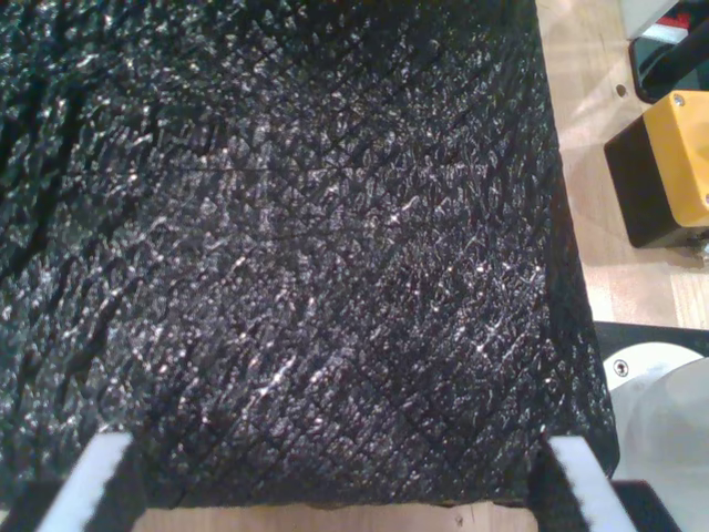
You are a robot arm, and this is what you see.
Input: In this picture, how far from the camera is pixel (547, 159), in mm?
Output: 285 millimeters
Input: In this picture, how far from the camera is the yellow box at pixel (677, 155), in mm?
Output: 353 millimeters
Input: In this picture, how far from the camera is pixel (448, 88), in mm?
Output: 279 millimeters
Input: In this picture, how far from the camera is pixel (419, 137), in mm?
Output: 263 millimeters
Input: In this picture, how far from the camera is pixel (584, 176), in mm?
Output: 396 millimeters
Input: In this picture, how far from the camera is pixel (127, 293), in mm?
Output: 203 millimeters
